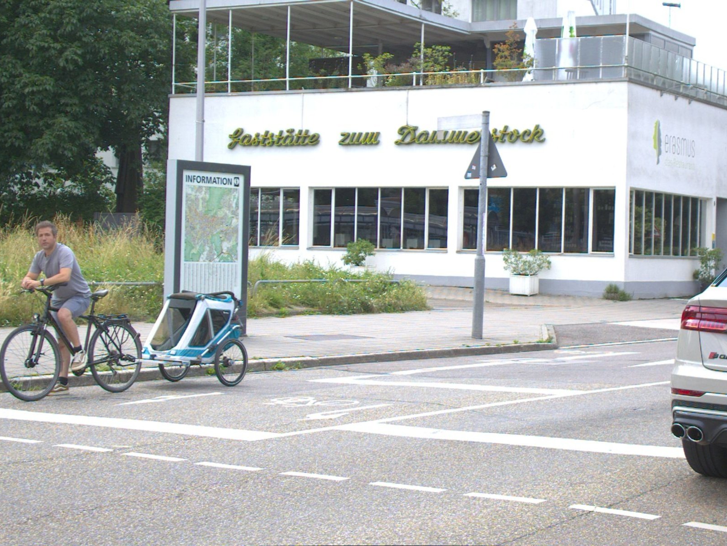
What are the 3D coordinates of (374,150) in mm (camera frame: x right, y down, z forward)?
(260, -3015, 38627)

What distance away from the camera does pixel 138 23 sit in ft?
135

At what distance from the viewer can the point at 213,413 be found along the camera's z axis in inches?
532

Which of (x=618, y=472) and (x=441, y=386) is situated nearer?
(x=618, y=472)

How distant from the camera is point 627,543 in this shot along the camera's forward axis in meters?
7.79

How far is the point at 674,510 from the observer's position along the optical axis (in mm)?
8679

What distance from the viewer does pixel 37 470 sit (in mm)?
10100

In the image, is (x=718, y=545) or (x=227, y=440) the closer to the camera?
(x=718, y=545)

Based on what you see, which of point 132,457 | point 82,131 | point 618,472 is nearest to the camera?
point 618,472

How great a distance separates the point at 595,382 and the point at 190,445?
665 centimetres

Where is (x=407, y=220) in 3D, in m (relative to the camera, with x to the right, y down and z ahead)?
(1.21, -1.42, 43.04)

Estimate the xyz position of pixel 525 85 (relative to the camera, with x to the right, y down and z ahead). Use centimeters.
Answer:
(380, -437, 3648)

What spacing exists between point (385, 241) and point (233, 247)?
1717cm

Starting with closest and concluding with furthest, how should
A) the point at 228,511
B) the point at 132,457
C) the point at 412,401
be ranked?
the point at 228,511, the point at 132,457, the point at 412,401

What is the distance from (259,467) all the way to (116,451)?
1137 millimetres

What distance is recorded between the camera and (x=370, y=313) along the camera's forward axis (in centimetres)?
2727

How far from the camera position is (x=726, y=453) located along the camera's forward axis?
8.39 metres

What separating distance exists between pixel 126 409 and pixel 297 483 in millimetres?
4589

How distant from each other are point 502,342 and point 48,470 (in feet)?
43.9

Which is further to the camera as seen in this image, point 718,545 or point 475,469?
point 475,469

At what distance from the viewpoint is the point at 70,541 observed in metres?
7.77

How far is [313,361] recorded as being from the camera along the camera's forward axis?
18.9m

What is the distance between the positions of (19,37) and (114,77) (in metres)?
6.89
